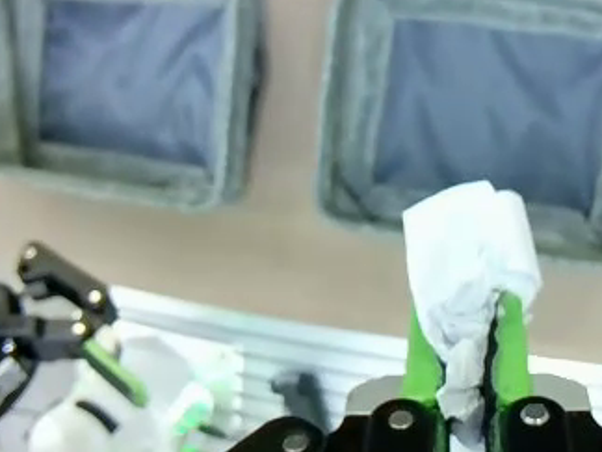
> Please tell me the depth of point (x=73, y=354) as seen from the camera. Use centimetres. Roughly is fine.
32 centimetres
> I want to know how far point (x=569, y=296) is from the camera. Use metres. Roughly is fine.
0.61 metres
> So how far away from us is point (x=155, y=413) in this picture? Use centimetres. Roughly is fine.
81 centimetres
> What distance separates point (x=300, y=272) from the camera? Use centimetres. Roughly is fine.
68 centimetres
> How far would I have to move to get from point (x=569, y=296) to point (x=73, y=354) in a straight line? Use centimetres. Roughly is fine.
47 centimetres
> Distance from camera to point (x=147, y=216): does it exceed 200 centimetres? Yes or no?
no
